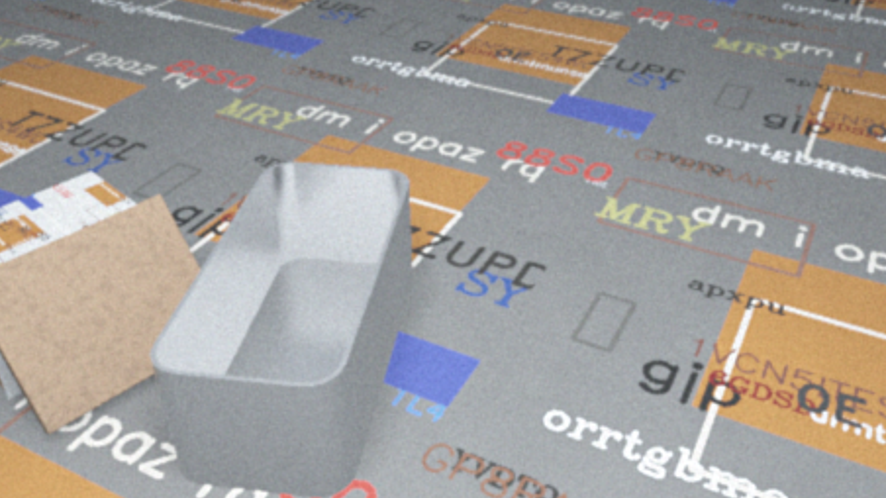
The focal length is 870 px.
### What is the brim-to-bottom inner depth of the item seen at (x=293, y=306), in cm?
6

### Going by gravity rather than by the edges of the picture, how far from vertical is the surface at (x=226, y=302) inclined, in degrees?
0

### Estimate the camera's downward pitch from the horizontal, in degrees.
36

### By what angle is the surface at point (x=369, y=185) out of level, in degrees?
90

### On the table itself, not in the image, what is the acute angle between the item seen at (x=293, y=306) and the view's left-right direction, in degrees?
81

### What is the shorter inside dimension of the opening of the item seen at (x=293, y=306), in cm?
7

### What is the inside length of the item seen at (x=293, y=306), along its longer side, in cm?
16

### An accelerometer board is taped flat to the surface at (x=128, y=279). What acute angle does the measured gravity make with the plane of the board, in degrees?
38

